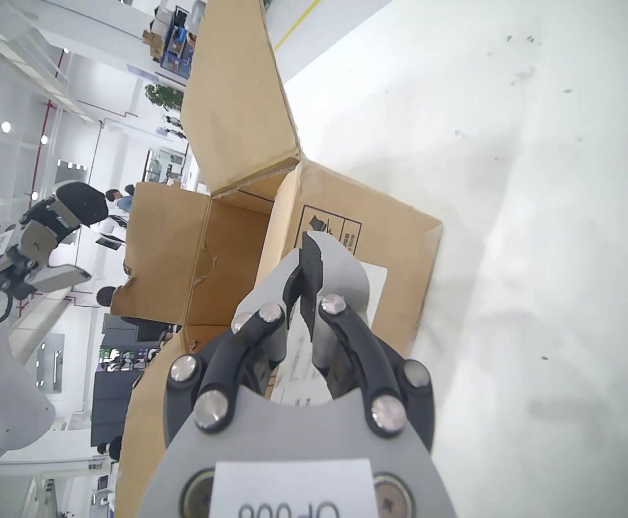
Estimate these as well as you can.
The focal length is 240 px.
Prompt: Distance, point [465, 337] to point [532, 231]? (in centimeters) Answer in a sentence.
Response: The vector from point [465, 337] to point [532, 231] has a length of 9.2 cm.

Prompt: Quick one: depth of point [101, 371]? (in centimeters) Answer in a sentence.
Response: Point [101, 371] has a depth from the camera of 408.1 cm.

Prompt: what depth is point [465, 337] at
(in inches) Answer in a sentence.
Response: From the viewpoint of this photo, point [465, 337] is 7.0 in away.

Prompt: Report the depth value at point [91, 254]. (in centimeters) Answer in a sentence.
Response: The depth of point [91, 254] is 495.9 cm.

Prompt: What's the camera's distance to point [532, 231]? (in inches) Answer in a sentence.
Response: Looking through the camera, point [532, 231] is about 6.1 in away.

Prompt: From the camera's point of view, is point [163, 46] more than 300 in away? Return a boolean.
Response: false

